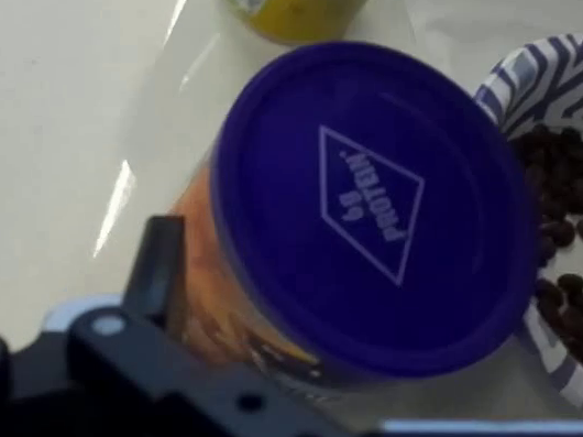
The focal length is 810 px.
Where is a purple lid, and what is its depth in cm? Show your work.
Pixel: (372, 201)
Opposite edges: (294, 50), (453, 369)
Span in the image = sqrt((453 - 294)^2 + (369 - 50)^2) = 356 px
Real span: about 8.5 cm
Depth = focal length * real span / span in the image = 810 * 8.5 / 356 = 19.3 cm
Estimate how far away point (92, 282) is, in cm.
22.6
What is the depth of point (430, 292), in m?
0.189
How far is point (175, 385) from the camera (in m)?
0.094
